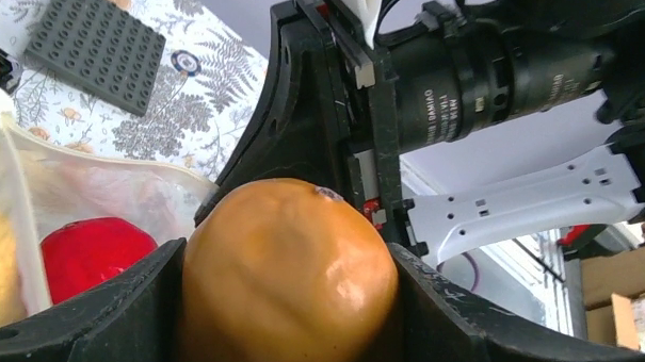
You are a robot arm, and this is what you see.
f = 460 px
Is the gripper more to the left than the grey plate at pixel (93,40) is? no
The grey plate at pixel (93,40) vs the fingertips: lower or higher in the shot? higher
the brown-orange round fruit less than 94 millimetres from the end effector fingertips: yes
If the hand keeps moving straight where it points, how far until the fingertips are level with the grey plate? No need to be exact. approximately 358 millimetres
